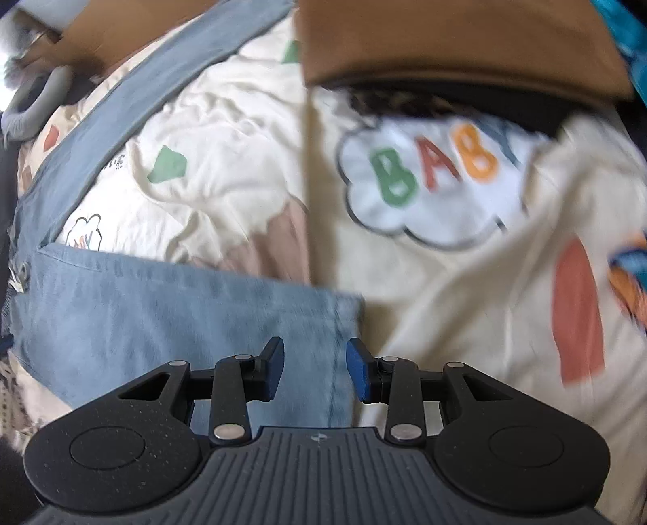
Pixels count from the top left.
How far from the trouser leg @ (161, 319) is the spot at pixel (142, 249)?
(A) 60 mm
(B) 87 mm
Answer: (B) 87 mm
checking depth order, the trouser leg @ (161, 319) or the spot at pixel (118, 99) nearer the camera?
(A) the trouser leg @ (161, 319)
(B) the spot at pixel (118, 99)
Answer: (A) the trouser leg @ (161, 319)
Depth of the spot at pixel (94, 148) from the viewer?
(A) 685 mm
(B) 409 mm
(C) 1148 mm
Answer: (B) 409 mm
If you measured straight from the spot at pixel (94, 148) to the spot at pixel (174, 154) with a ruler, what would you get?
(A) 137 mm
(B) 66 mm
(C) 593 mm
(D) 285 mm
Answer: (D) 285 mm
What's the distance from my viewpoint to the spot at pixel (174, 154)?
(A) 949 mm
(B) 309 mm
(C) 542 mm
Answer: (B) 309 mm
closer one? the spot at pixel (538, 127) / the spot at pixel (142, 249)
(A) the spot at pixel (538, 127)
(B) the spot at pixel (142, 249)
Answer: (A) the spot at pixel (538, 127)
